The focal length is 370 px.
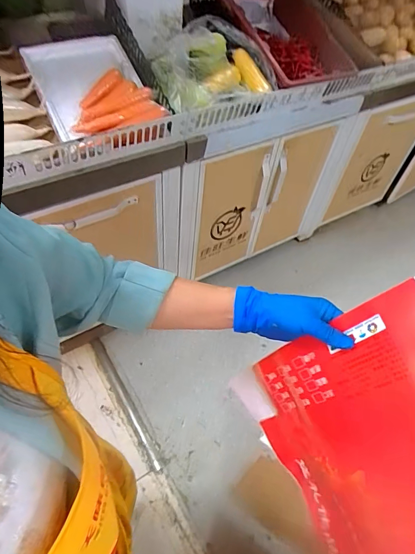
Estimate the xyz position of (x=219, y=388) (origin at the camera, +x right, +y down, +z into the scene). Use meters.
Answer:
(0.047, 0.428, 1.411)

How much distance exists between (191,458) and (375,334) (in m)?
1.12

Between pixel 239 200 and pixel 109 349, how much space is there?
31.43 inches

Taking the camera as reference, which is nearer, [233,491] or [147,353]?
[233,491]

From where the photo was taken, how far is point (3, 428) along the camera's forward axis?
0.815 ft

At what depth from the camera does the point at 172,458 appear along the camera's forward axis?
4.316 feet

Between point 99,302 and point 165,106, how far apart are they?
2.506 ft

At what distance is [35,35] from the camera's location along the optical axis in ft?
3.72

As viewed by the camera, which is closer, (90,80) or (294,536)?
(90,80)

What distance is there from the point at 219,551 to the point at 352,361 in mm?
1096

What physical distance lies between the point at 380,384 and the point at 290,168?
4.043 ft

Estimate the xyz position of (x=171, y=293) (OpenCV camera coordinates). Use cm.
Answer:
(-4.4, 2.0, 44.7)

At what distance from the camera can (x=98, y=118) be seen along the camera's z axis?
0.95m

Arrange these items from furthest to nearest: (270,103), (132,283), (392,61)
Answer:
(392,61) > (270,103) > (132,283)

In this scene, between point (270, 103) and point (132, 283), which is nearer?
point (132, 283)

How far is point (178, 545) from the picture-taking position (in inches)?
46.46

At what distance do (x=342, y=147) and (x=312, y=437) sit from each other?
139.0cm

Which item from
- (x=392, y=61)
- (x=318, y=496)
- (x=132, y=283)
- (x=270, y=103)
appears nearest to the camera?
(x=132, y=283)

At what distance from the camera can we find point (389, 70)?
139.8 centimetres

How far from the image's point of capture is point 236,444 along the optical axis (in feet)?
4.33

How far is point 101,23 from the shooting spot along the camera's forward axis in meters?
1.21

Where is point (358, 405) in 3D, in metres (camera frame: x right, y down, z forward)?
(0.163, 0.139, 0.399)

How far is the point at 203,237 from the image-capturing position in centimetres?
151.2
